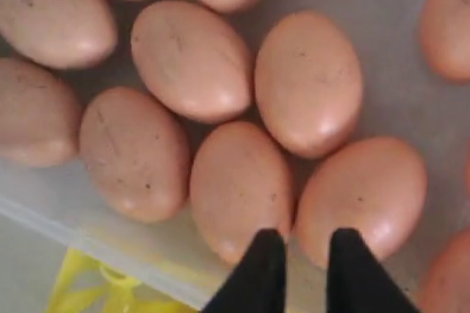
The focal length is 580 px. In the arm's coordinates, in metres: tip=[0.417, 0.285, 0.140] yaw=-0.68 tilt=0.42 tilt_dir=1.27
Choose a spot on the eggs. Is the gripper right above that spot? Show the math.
Eggs: pixel (308, 83)
Going straight down, the gripper lands at: (347, 213)
Gap right in the picture ≈ -0.014 m
Gap up in the picture ≈ 0.046 m
Picture right, in the arm's axes = (cos(yaw), sin(yaw)) = (cos(-0.68), sin(-0.68)) = (0.778, -0.629)
Picture up, in the arm's axes = (-sin(yaw), cos(yaw)) = (0.629, 0.778)
Move = gap right × picture right + gap up × picture up = -0.014 × (0.778, -0.629) + 0.046 × (0.629, 0.778) = (0.018, 0.045) m
Target = tip + move = (0.417, 0.285) + (0.018, 0.045) = (0.435, 0.330) m
Length of the move = √(0.018² + 0.045²) = 0.048 m
Lined up (within 0.02 m)? 0.048 ≥ 0.02, so no
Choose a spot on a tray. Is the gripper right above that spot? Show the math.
Tray: pixel (94, 270)
Going straight down, the gripper lands at: (347, 213)
Gap right in the picture ≈ -0.104 m
Gap up in the picture ≈ -0.029 m
Picture right, in the arm's axes = (cos(yaw), sin(yaw)) = (cos(-0.68), sin(-0.68)) = (0.778, -0.629)
Picture up, in the arm's axes = (-sin(yaw), cos(yaw)) = (0.629, 0.778)
Move = gap right × picture right + gap up × picture up = -0.104 × (0.778, -0.629) + (-0.029) × (0.629, 0.778) = (-0.099, 0.043) m
Target = tip + move = (0.417, 0.285) + (-0.099, 0.043) = (0.318, 0.328) m
Length of the move = √((-0.099)² + 0.043²) = 0.108 m
Lined up (within 0.02 m)? 0.108 ≥ 0.02, so no
